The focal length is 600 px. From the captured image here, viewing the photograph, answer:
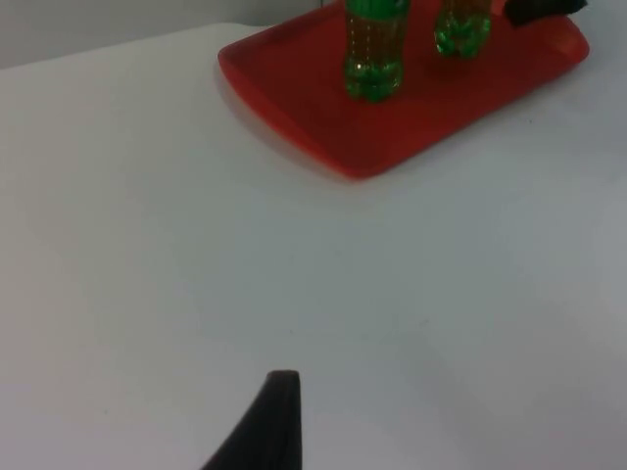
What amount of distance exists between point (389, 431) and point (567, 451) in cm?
11.7

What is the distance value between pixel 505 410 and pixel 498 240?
0.156 m

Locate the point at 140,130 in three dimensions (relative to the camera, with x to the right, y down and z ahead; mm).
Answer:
(-179, -116, 612)

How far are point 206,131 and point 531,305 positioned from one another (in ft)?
1.152

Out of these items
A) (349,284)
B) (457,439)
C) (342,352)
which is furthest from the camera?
(349,284)

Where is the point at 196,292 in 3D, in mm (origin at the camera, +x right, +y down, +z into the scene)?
(-97, 37, 483)

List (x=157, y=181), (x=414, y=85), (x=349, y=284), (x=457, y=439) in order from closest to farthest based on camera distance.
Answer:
(x=457, y=439)
(x=349, y=284)
(x=157, y=181)
(x=414, y=85)

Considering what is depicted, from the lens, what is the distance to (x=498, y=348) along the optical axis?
0.449 meters

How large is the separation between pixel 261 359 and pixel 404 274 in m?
0.138

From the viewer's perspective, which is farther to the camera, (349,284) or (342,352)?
(349,284)

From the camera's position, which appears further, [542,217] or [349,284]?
[542,217]

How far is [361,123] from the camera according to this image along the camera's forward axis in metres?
0.610

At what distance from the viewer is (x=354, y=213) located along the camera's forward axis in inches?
21.13

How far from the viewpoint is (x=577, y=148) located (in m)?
0.591

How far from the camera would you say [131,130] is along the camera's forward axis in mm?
612

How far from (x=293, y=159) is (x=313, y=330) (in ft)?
0.640

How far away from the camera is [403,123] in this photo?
0.609 meters

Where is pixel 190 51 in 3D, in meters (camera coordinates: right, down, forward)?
(-0.147, -0.226, 0.702)

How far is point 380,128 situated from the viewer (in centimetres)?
60.5

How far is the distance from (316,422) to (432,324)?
0.118m

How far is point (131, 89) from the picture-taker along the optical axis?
655mm

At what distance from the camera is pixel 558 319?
46.5 centimetres

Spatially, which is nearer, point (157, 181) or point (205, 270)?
point (205, 270)
